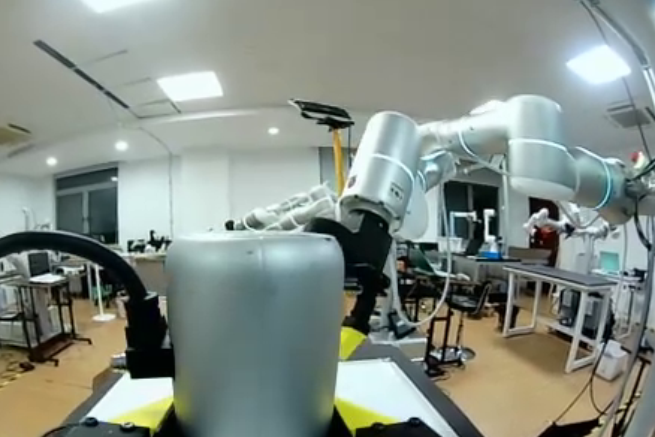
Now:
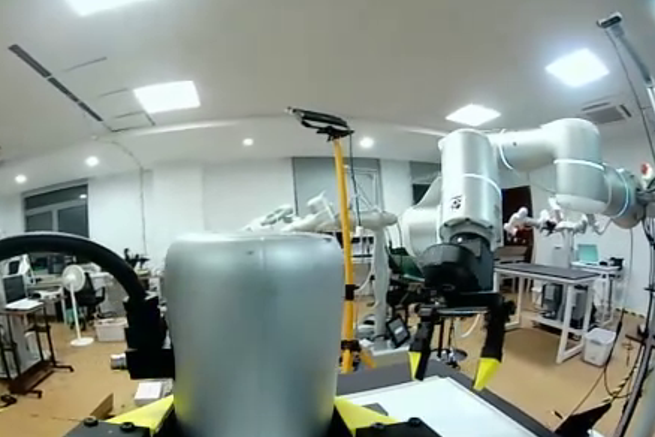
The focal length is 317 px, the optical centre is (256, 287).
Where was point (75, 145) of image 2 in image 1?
[104, 131]
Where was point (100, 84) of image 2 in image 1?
[124, 74]
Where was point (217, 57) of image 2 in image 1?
[235, 49]
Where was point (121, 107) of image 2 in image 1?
[146, 95]
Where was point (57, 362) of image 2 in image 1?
[77, 335]
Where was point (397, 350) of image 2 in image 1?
[397, 342]
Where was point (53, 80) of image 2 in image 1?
[78, 70]
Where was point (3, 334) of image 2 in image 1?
[27, 306]
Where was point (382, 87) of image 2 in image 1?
[402, 79]
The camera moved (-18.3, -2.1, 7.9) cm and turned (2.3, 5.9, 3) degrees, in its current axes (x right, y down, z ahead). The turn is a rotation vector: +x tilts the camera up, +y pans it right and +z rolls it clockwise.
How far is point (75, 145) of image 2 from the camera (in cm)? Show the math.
In image 1: (104, 131)
Lens distortion: too large to triangulate
Depth: about 344.3 cm
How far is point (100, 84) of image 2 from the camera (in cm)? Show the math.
In image 1: (124, 74)
Lens distortion: too large to triangulate
Depth: about 216.4 cm
